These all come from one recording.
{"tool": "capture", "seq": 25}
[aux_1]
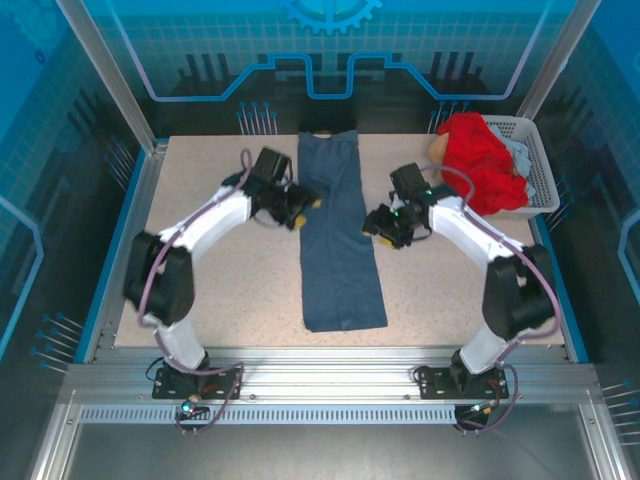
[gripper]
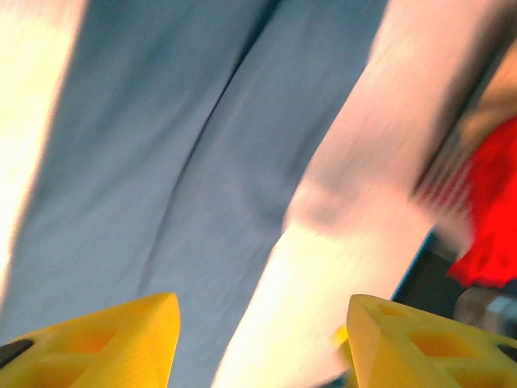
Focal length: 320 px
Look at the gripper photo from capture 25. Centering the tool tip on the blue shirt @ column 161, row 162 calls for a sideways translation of 65 millimeters to the left.
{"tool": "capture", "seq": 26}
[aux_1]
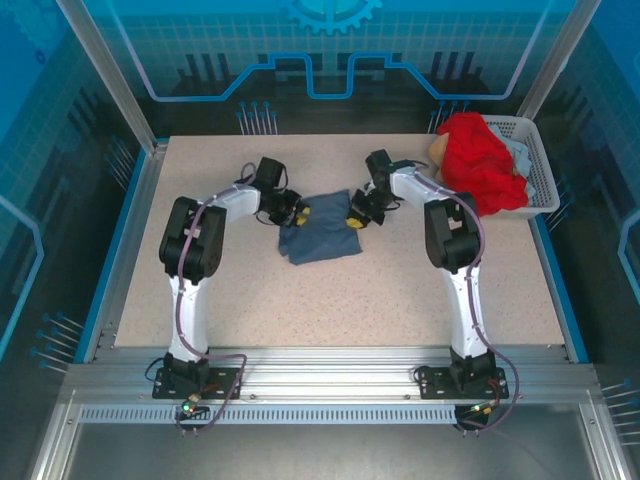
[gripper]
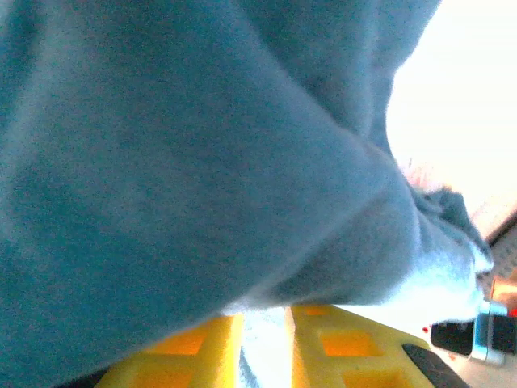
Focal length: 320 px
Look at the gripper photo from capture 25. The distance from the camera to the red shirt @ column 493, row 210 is 373 millimeters.
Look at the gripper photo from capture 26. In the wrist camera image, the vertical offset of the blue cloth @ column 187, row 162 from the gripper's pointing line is 52 millimeters up.
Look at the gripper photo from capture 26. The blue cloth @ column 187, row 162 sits 57 millimeters from the camera.
